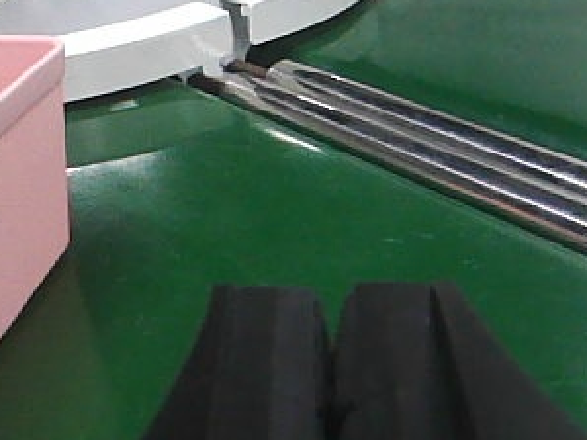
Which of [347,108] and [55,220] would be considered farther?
[347,108]

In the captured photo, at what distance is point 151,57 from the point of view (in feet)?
2.042

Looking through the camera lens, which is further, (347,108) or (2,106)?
(347,108)

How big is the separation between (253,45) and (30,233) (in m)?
0.319

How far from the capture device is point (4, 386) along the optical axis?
392 millimetres

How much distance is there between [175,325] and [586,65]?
369 mm

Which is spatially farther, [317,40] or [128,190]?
[317,40]

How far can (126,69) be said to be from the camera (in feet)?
2.019

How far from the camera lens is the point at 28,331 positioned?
421 millimetres

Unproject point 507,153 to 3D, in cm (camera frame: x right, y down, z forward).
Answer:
(11.9, -3.7, 53.8)

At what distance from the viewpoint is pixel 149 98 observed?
24.65 inches

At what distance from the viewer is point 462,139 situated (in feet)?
1.820

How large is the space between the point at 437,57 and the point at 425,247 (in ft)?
0.846

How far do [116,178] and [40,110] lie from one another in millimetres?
127

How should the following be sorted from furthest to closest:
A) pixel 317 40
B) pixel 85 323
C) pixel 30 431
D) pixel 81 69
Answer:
pixel 317 40 > pixel 81 69 > pixel 85 323 > pixel 30 431

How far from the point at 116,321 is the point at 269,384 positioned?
1.100 feet

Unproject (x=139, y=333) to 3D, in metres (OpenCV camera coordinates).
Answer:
(-0.063, 0.046, 0.415)

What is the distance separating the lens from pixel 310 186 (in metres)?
0.517

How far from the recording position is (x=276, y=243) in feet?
1.540

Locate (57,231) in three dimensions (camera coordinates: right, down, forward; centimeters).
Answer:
(-10.7, 0.5, 45.2)

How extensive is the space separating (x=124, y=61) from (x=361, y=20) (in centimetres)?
22.7

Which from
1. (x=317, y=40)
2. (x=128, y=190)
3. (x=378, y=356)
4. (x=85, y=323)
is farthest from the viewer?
(x=317, y=40)

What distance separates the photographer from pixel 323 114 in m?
0.594
